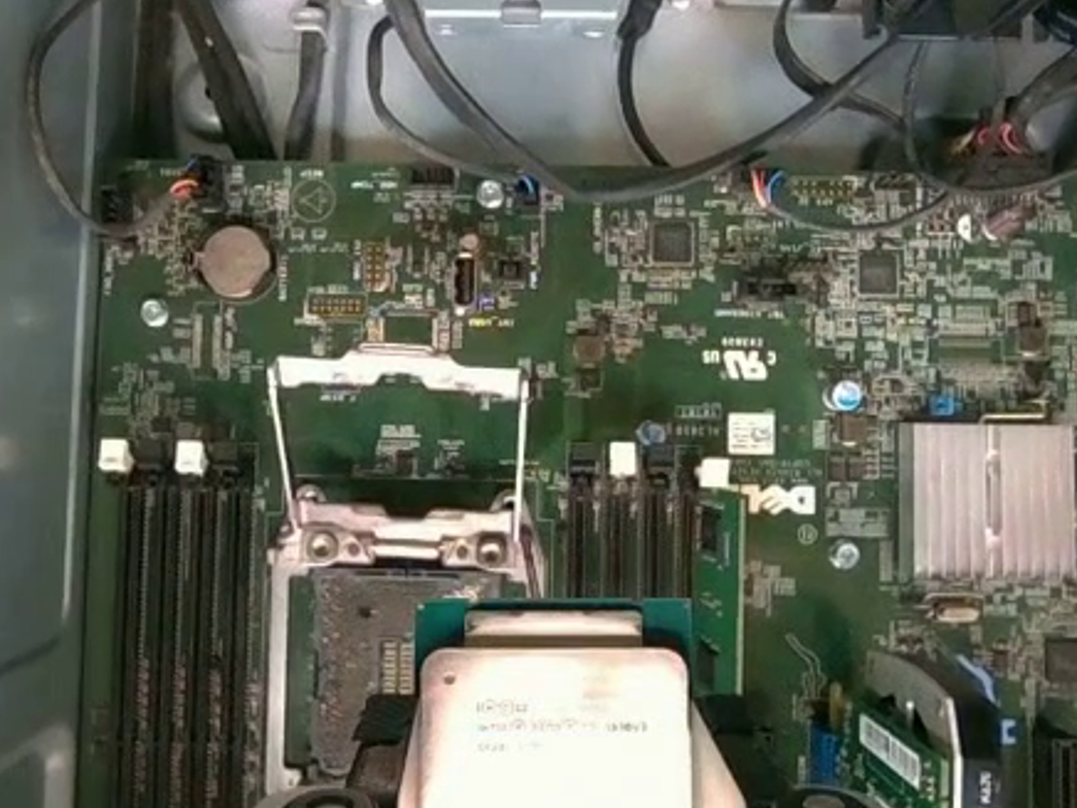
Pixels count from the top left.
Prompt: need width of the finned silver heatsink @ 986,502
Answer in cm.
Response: Around 4.6 cm across.

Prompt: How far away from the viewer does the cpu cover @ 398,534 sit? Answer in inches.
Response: Close to 10.4 in.

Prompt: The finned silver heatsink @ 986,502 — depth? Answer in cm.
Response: About 26.1 cm.

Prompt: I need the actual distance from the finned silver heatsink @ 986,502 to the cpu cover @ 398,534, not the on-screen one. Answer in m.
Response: That's roughly 0.158 m.

